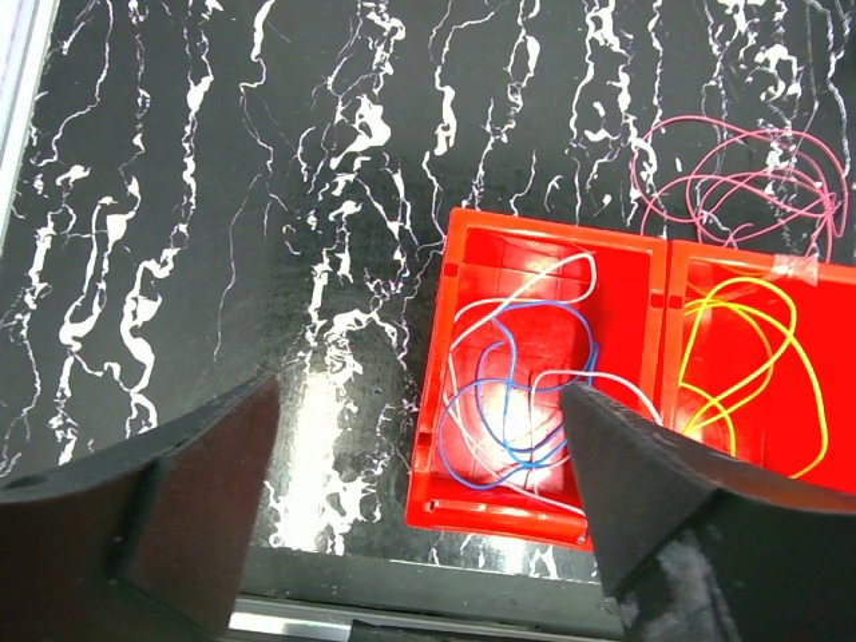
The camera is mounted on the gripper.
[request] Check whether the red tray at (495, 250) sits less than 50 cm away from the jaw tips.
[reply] Yes.
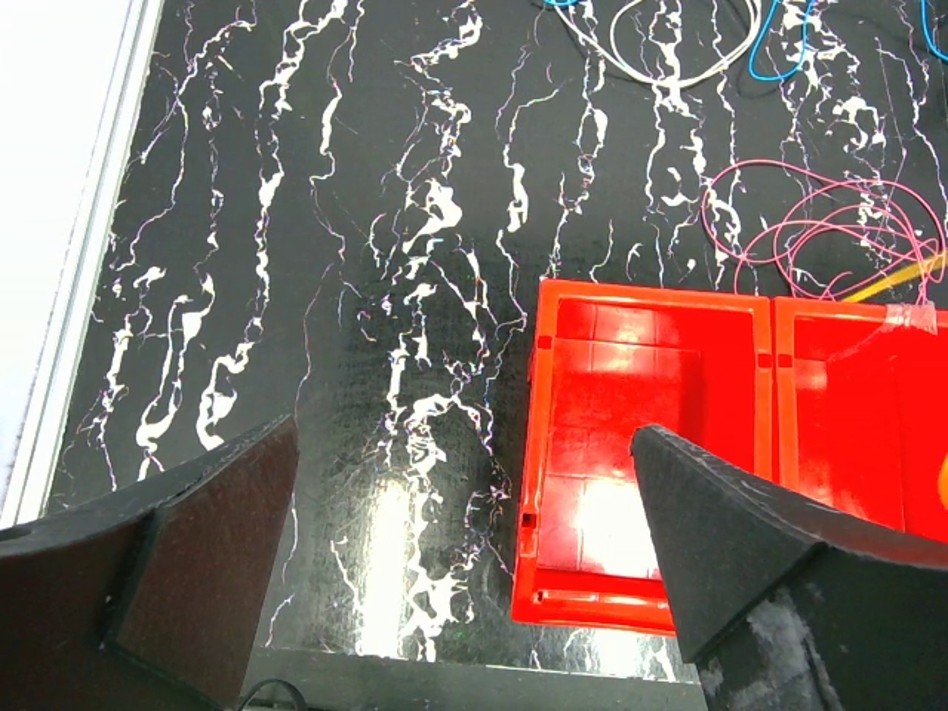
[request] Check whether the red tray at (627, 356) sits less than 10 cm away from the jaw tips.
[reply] No.
